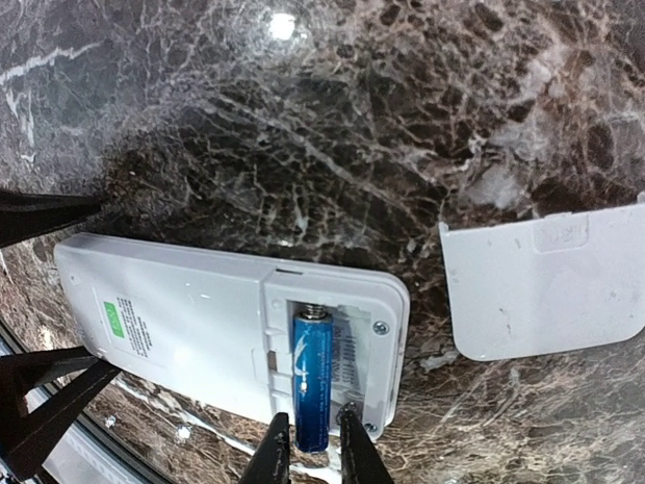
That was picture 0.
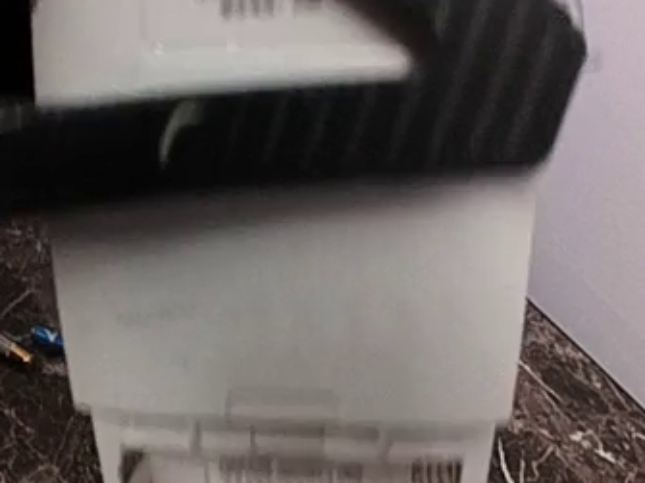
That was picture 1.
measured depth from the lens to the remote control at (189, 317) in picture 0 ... 9.8 centimeters.
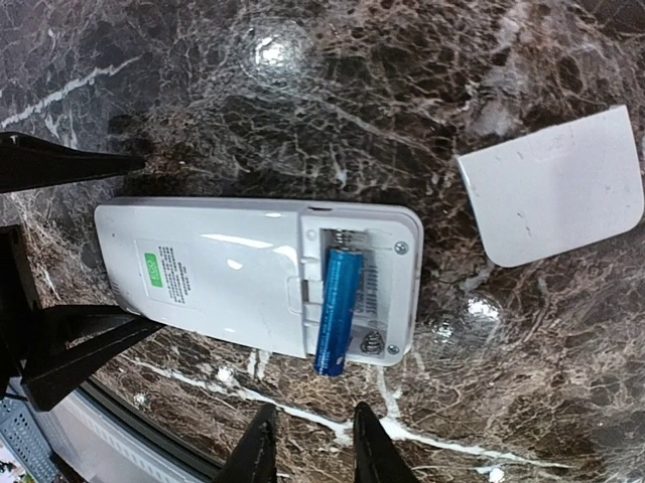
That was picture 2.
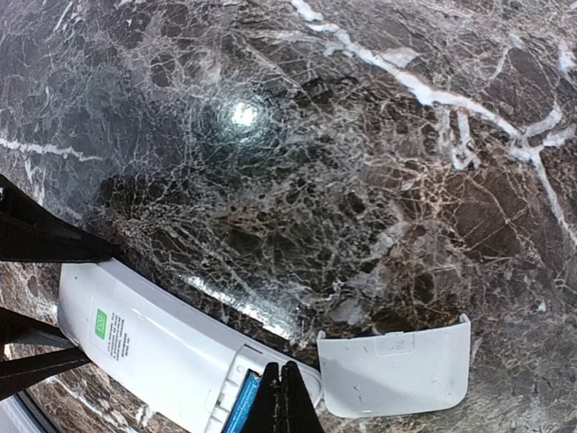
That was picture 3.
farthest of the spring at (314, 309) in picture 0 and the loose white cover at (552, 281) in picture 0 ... The spring.
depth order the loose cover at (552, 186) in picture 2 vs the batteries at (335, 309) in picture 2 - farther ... The batteries.
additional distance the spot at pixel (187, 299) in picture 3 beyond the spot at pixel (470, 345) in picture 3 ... 3.3 centimeters.
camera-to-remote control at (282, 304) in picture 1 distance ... 7.3 centimeters.
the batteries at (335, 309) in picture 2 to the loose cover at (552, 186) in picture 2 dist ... 7.3 centimeters.
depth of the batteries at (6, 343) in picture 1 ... 37.2 centimeters.
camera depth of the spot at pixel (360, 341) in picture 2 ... 11.4 centimeters.
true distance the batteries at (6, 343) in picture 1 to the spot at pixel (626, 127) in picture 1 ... 52.5 centimeters.
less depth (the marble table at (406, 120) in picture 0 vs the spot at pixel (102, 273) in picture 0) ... The marble table at (406, 120) in picture 0.
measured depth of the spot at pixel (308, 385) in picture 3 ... 10.3 centimeters.
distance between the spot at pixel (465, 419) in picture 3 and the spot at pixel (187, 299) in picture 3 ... 13.2 centimeters.
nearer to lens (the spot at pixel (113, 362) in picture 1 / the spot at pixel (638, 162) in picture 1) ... The spot at pixel (113, 362) in picture 1.
